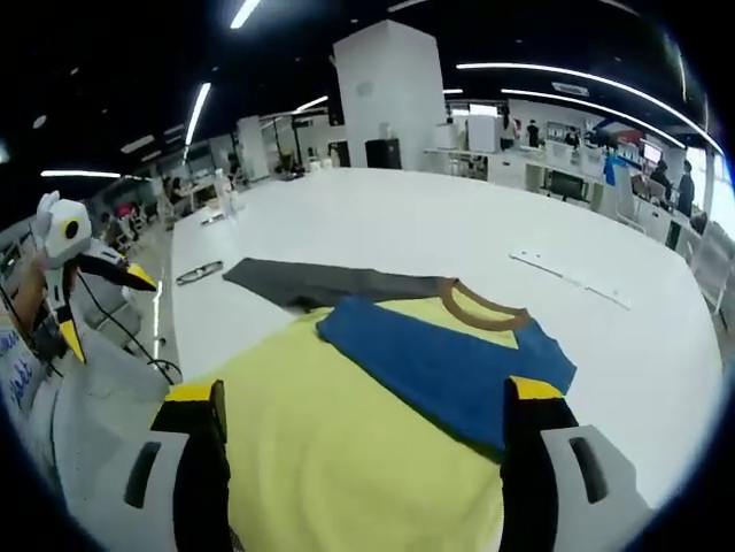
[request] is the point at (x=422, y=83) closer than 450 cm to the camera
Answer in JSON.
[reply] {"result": true}
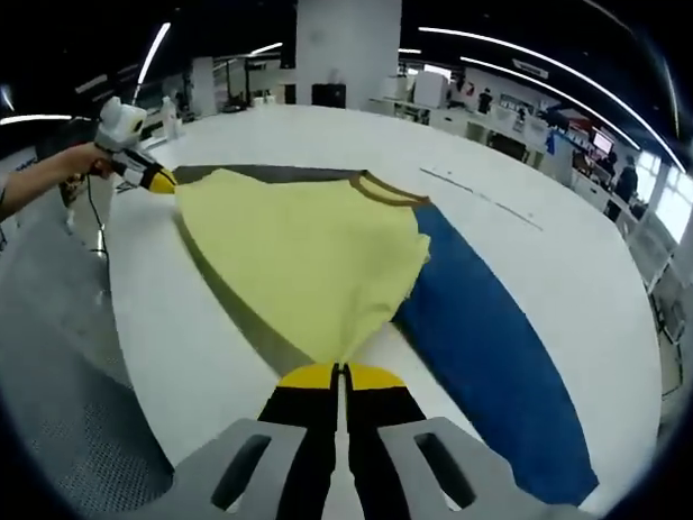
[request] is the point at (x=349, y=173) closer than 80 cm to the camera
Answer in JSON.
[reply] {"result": true}
